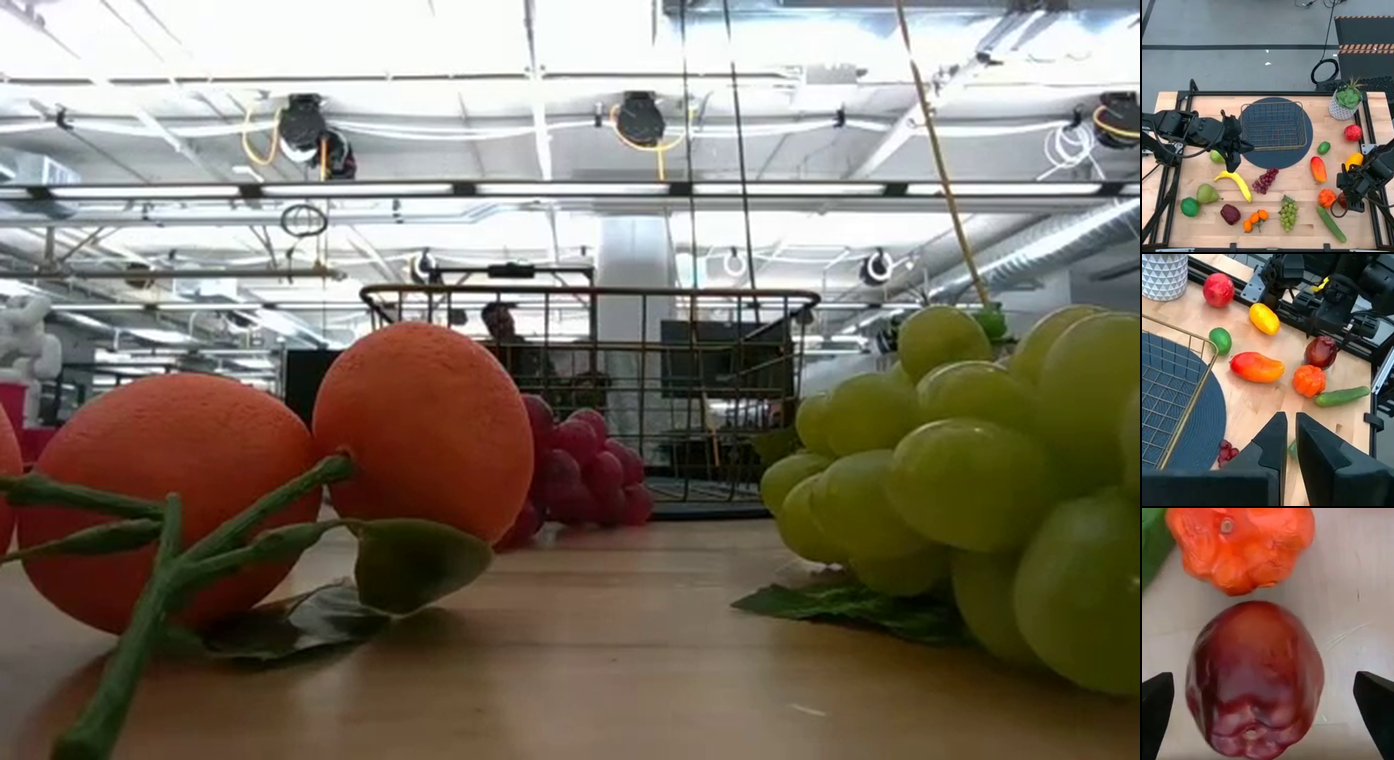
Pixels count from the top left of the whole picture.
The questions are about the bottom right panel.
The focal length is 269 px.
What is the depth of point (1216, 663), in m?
0.115
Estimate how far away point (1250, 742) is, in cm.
11.1
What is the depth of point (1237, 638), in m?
0.117
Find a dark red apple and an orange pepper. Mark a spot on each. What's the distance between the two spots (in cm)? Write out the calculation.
Dark red apple: pixel (1254, 680), depth ≈ 10.9 cm
Orange pepper: pixel (1240, 531), depth ≈ 12.1 cm
Difference in the image plane ≈ 6.6 cm
Depth difference = 12.1 - 10.9 = 1.2 cm
Total distance = √(difference in the image plane² + depth difference²) = √(6.6² + 1.2²) = 6.7 cm
